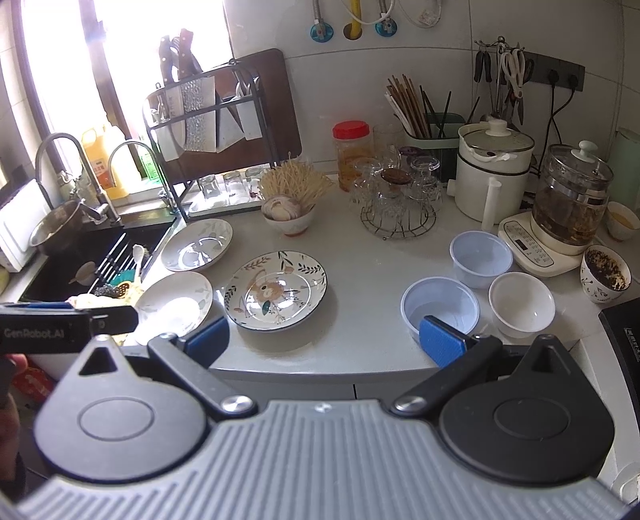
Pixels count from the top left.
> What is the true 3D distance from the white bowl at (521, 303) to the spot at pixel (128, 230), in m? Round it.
1.08 m
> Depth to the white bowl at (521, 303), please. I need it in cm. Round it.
41 cm, roughly.
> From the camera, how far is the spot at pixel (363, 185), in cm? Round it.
59 cm.
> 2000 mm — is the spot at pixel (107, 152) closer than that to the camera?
yes
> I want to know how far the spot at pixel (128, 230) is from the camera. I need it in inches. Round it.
33 in.
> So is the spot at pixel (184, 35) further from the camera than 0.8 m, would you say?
no
